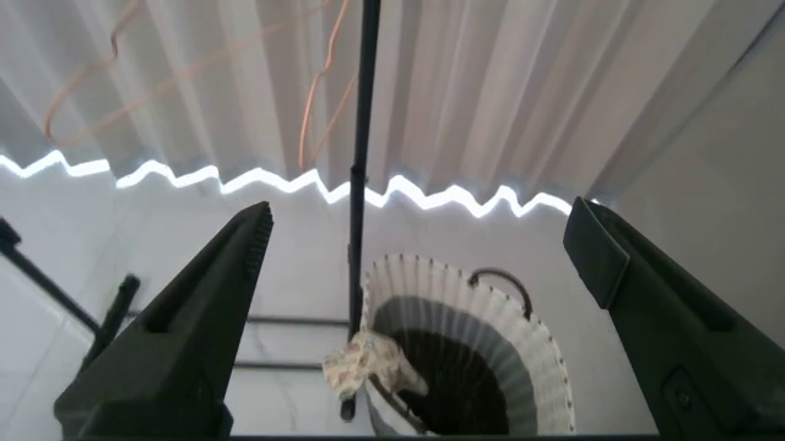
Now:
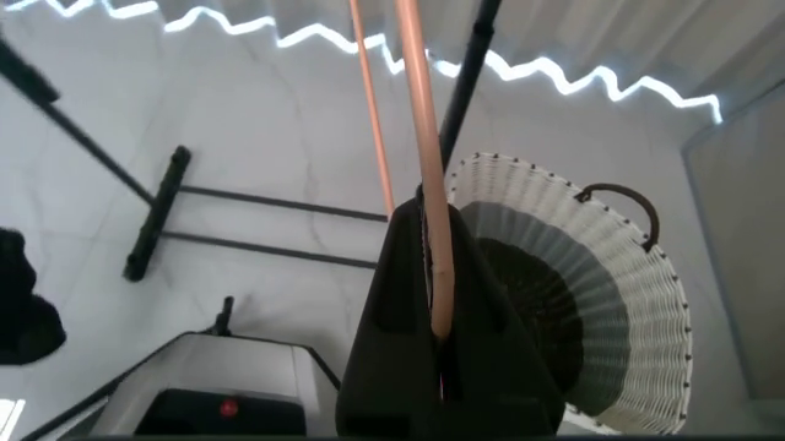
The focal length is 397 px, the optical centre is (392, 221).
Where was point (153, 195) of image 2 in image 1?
[100, 323]
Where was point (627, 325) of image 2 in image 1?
[532, 388]
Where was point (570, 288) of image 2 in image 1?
[489, 365]
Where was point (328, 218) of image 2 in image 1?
[271, 329]
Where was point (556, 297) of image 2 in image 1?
[481, 376]
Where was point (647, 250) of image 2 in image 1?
[528, 319]
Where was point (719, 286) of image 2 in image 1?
[624, 349]
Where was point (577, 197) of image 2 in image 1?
[469, 282]
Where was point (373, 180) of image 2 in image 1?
[312, 290]
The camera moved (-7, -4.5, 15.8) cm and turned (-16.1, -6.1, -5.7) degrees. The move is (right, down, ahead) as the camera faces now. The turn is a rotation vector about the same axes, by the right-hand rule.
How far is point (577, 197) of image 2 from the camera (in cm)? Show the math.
In image 1: (469, 282)
Lens distortion: small
With the camera's turn undone = (469, 282) rotated by (16.1, 6.1, 5.7) degrees = (512, 180)
Shift in x = 512 - 577 = -65 px
Pixels from centre = 512 - 392 = 120 px
Depth = (focal length * move right - pixels from centre * move ahead) / shift = (397 * (-7) - 120 * 15.8) / (-65) = (-2779 - 1896) / (-65) = -4675 / (-65) = 71.9 cm
